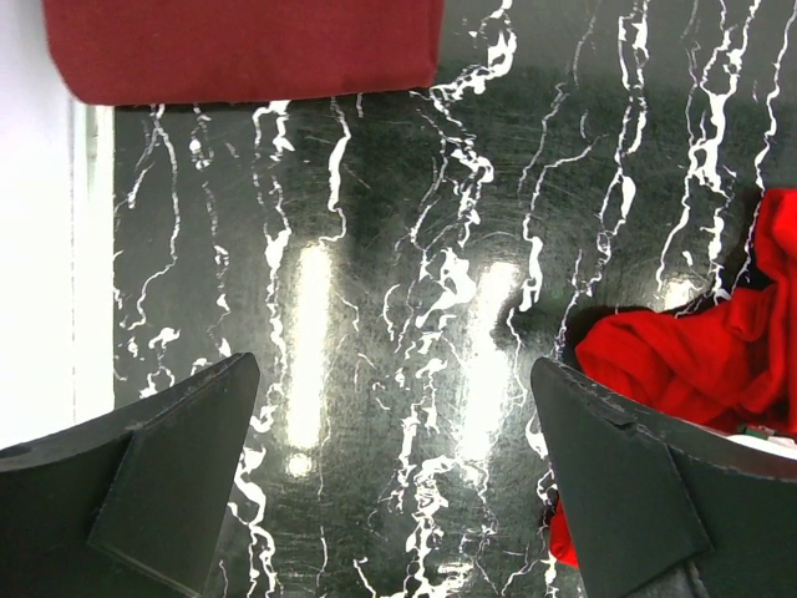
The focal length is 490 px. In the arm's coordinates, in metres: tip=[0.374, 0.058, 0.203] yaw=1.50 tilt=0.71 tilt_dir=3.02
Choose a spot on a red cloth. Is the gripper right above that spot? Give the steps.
Red cloth: at (715, 368)
Where the gripper would land: (386, 287)
Offset right in the picture ≈ 0.222 m
Offset up in the picture ≈ -0.050 m
Picture right, in the arm's axes = (cos(yaw), sin(yaw)) = (cos(1.50), sin(1.50)) = (0.071, 0.997)
Picture up, in the arm's axes = (-sin(yaw), cos(yaw)) = (-0.997, 0.071)
Move = offset right * picture right + offset up * picture up = 0.222 * (0.071, 0.997) + (-0.050) * (-0.997, 0.071) = (0.066, 0.218) m
New position = tip + move = (0.374, 0.058) + (0.066, 0.218) = (0.440, 0.276) m
Length of the move = sqrt(0.066^2 + 0.218^2) = 0.228 m
Lined up (within 0.02 m)? 0.228 >= 0.02, so no
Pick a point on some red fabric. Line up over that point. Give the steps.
Red fabric: at (142, 50)
Where the gripper would land: (386, 287)
Offset right in the picture ≈ -0.144 m
Offset up in the picture ≈ 0.142 m
Picture right, in the arm's axes = (cos(yaw), sin(yaw)) = (cos(1.50), sin(1.50)) = (0.071, 0.997)
Picture up, in the arm's axes = (-sin(yaw), cos(yaw)) = (-0.997, 0.071)
Move = offset right * picture right + offset up * picture up = -0.144 * (0.071, 0.997) + 0.142 * (-0.997, 0.071) = (-0.152, -0.133) m
New position = tip + move = (0.374, 0.058) + (-0.152, -0.133) = (0.222, -0.075) m
Length of the move = sqrt((-0.152)^2 + (-0.133)^2) = 0.202 m
Already lined up (within 0.02 m)? 0.202 >= 0.02, so no
